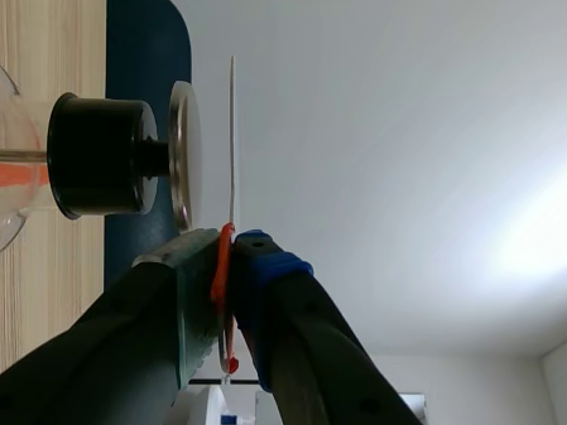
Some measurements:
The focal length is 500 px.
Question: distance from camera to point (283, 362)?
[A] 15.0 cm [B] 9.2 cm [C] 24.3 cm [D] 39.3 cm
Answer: [B]

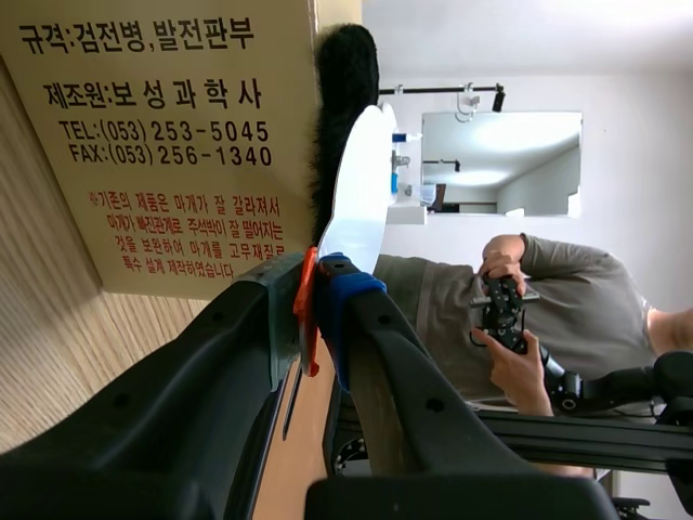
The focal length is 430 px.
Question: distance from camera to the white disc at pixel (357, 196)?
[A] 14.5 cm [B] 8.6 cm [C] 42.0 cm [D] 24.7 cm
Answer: [A]

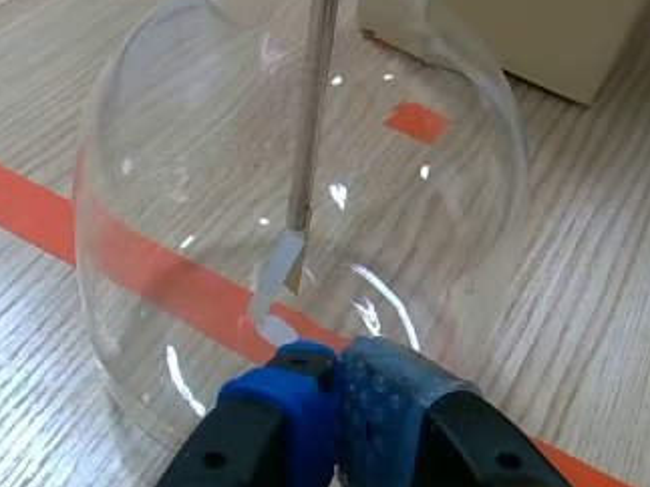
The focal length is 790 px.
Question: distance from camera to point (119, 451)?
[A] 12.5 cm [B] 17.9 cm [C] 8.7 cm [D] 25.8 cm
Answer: [B]

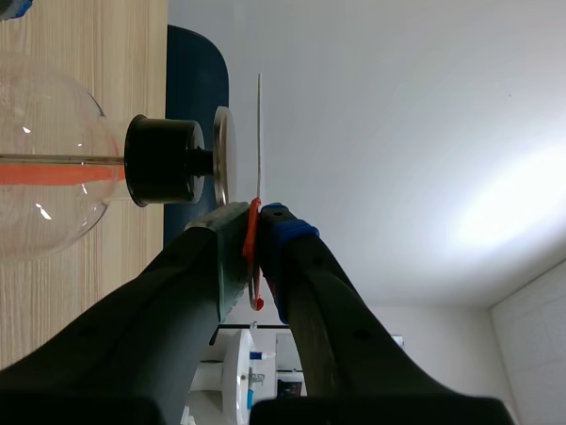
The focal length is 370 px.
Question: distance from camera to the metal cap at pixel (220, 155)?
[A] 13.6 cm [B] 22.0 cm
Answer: [A]

